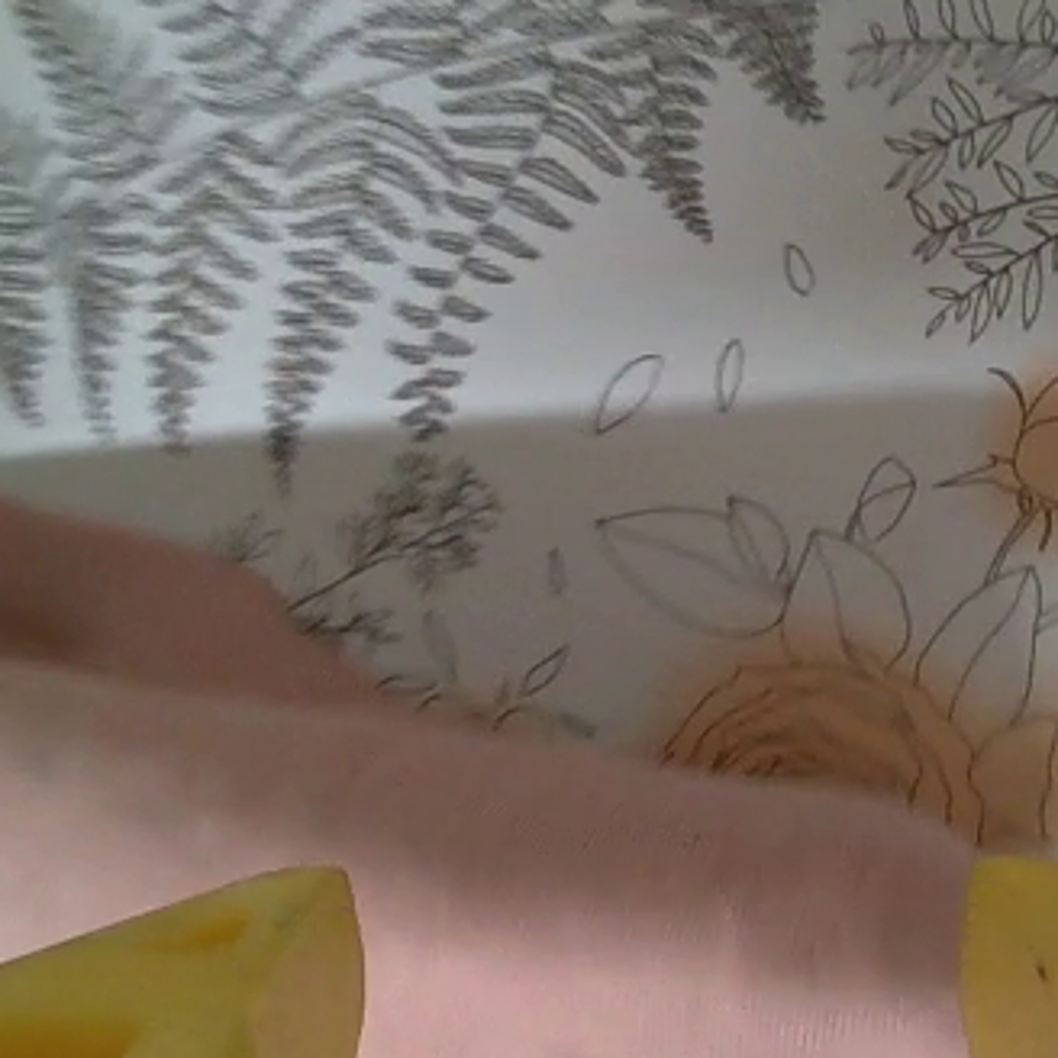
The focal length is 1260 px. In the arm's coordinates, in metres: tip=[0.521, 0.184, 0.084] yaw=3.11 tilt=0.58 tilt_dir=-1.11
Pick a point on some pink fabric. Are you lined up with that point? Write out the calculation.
Pink fabric: at (669, 991)
Where the gripper would land: (768, 808)
Error right in the picture ≈ -0.009 m
Error up in the picture ≈ -0.017 m
Picture right, in the arm's axes = (cos(yaw), sin(yaw)) = (cos(3.11), sin(3.11)) = (-1.000, 0.032)
Picture up, in the arm's axes = (-sin(yaw), cos(yaw)) = (-0.032, -1.000)
Move = error right × picture right + error up × picture up = -0.009 × (-1.000, 0.032) + (-0.017) × (-0.032, -1.000) = (0.010, 0.017) m
Goal = tip + move = (0.521, 0.184) + (0.010, 0.017) = (0.531, 0.201) m
Length of the move = √(0.010² + 0.017²) = 0.01972 m
Lined up (within 0.02 m)? 0.01972 < 0.02, so yes
